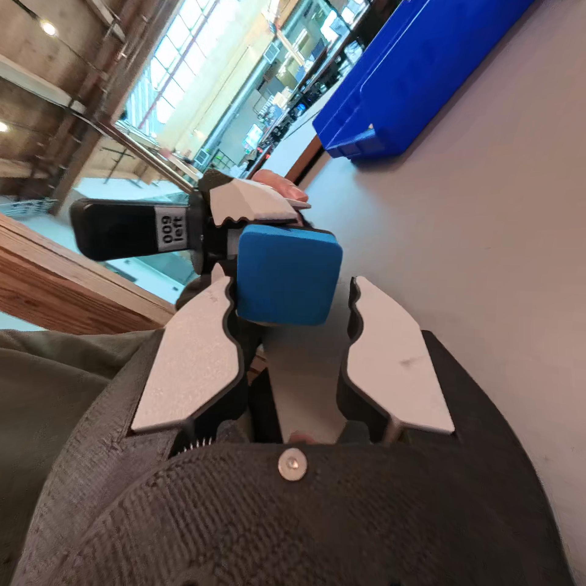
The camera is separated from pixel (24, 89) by 3.1 meters.
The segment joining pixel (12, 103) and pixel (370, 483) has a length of 5.3 meters.
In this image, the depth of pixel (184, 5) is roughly 4.1 meters.
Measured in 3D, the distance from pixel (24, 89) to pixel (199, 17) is 3.2 meters.
